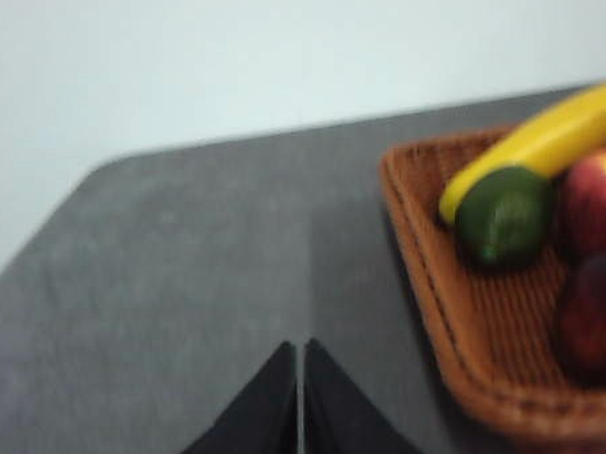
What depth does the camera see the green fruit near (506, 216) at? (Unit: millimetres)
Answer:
352 millimetres.
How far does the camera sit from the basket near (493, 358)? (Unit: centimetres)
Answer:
31.3 centimetres.
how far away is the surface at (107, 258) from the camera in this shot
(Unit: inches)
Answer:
20.0 inches.
